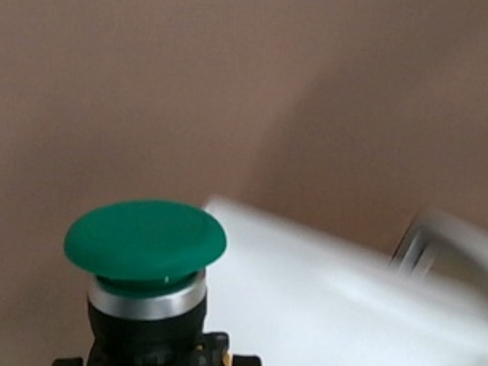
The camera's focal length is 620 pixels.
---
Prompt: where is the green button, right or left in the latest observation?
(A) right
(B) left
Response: (B)

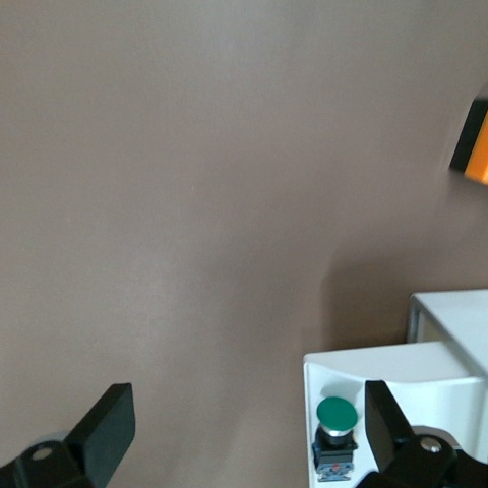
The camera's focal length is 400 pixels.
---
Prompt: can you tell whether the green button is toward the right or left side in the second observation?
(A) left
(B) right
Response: (B)

